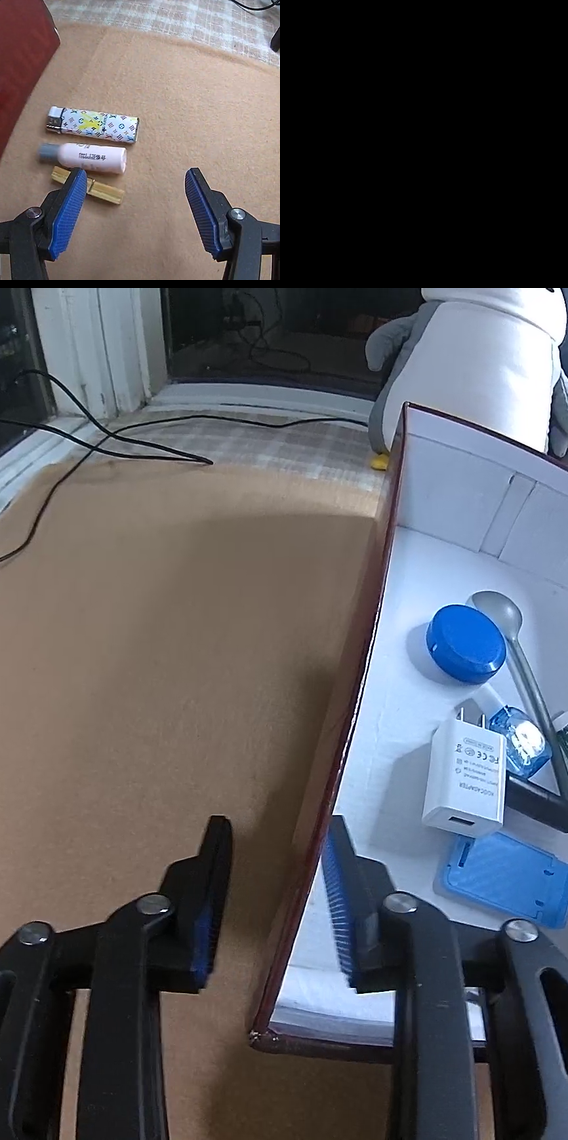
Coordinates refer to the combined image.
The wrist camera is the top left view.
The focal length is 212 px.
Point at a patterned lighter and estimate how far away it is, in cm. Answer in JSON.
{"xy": [93, 124], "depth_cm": 17.2}
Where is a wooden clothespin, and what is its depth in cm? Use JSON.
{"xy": [100, 189], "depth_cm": 15.0}
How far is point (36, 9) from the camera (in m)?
0.161
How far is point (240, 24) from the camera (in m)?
0.229
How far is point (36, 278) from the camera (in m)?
0.043
